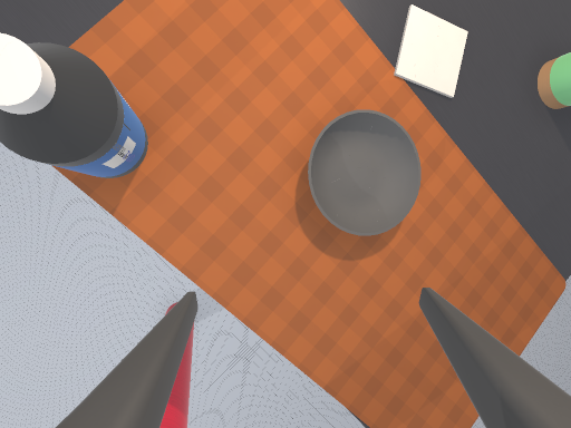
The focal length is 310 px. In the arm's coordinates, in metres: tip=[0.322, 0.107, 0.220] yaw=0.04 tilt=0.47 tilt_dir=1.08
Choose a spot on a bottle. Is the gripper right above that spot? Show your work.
Bottle: pixel (66, 112)
Where the gripper would land: (244, 240)
Error right in the image ≈ -0.106 m
Error up in the image ≈ 0.085 m
Image right, in the arm's axes = (cos(yaw), sin(yaw)) = (cos(0.04), sin(0.04)) = (0.999, 0.040)
Image up, in the arm's axes = (-sin(yaw), cos(yaw)) = (-0.040, 0.999)
Move = error right × image right + error up × image up = -0.106 × (0.999, 0.040) + 0.085 × (-0.040, 0.999) = (-0.109, 0.081) m
Goal = tip + move = (0.322, 0.107) + (-0.109, 0.081) = (0.213, 0.188) m
Length of the move = √((-0.109)² + 0.081²) = 0.136 m
Lined up (within 0.02 m)? 0.136 ≥ 0.02, so no
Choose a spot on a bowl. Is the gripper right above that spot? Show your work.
Bowl: pixel (364, 172)
Where the gripper would land: (244, 240)
Error right in the image ≈ 0.132 m
Error up in the image ≈ 0.070 m
Image right, in the arm's axes = (cos(yaw), sin(yaw)) = (cos(0.04), sin(0.04)) = (0.999, 0.040)
Image up, in the arm's axes = (-sin(yaw), cos(yaw)) = (-0.040, 0.999)
Move = error right × image right + error up × image up = 0.132 × (0.999, 0.040) + 0.070 × (-0.040, 0.999) = (0.129, 0.075) m
Goal = tip + move = (0.322, 0.107) + (0.129, 0.075) = (0.451, 0.182) m
Length of the move = √(0.129² + 0.075²) = 0.149 m
Lined up (within 0.02 m)? 0.149 ≥ 0.02, so no
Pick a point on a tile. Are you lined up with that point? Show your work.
Tile: pixel (431, 51)
Where the gripper would land: (244, 240)
Error right in the image ≈ 0.218 m
Error up in the image ≈ 0.209 m
Image right, in the arm's axes = (cos(yaw), sin(yaw)) = (cos(0.04), sin(0.04)) = (0.999, 0.040)
Image up, in the arm's axes = (-sin(yaw), cos(yaw)) = (-0.040, 0.999)
Move = error right × image right + error up × image up = 0.218 × (0.999, 0.040) + 0.209 × (-0.040, 0.999) = (0.209, 0.218) m
Goal = tip + move = (0.322, 0.107) + (0.209, 0.218) = (0.531, 0.325) m
Length of the move = √(0.209² + 0.218²) = 0.302 m
Lined up (within 0.02 m)? 0.302 ≥ 0.02, so no
